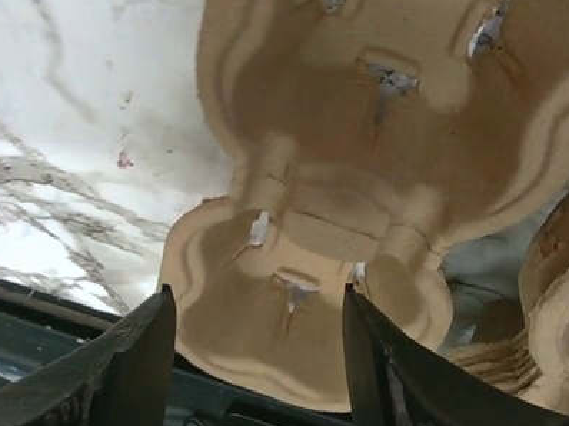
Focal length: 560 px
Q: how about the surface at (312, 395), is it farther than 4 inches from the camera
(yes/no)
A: yes
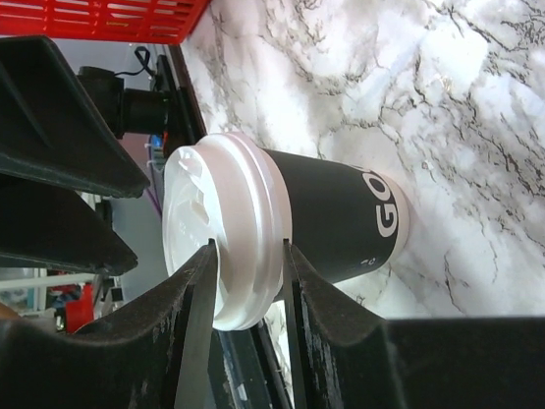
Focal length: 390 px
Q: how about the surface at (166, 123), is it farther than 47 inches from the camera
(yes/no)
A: no
